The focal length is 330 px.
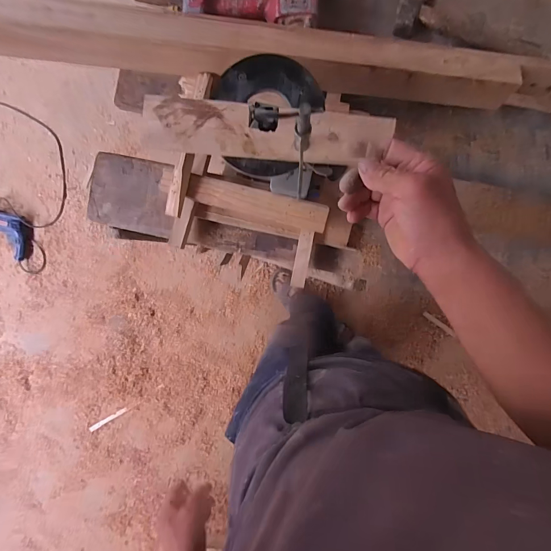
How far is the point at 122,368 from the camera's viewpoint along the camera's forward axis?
1340 mm

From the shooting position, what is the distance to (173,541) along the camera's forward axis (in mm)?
441

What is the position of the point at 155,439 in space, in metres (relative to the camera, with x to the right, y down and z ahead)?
(-0.491, 0.670, 1.354)

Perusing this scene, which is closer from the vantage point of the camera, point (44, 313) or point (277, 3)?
point (277, 3)

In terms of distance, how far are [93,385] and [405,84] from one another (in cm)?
148.7

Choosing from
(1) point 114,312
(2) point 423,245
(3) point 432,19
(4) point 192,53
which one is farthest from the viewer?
(1) point 114,312

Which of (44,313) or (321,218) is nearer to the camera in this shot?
(321,218)

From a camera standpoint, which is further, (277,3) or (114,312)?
(114,312)

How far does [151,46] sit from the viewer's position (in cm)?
54.6

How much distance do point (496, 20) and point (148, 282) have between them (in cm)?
125.6

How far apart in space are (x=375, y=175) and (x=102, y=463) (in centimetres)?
161.4

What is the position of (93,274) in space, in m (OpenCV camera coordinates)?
(-0.748, -0.004, 1.361)

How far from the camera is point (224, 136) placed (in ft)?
1.397

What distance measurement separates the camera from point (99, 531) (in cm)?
139.1

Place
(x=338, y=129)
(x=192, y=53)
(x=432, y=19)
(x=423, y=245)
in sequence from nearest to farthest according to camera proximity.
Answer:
(x=423, y=245) < (x=338, y=129) < (x=192, y=53) < (x=432, y=19)

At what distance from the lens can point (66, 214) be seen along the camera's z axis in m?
1.362

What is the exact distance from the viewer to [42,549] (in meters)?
1.423

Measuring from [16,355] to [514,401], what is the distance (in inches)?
68.11

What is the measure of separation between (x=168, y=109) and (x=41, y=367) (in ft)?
4.575

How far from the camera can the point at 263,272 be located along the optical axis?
128.9 cm

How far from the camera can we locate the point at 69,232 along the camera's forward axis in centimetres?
136.6

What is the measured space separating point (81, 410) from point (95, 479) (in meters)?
0.302

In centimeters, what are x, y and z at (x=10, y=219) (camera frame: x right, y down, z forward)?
(-106.7, -22.5, 133.5)
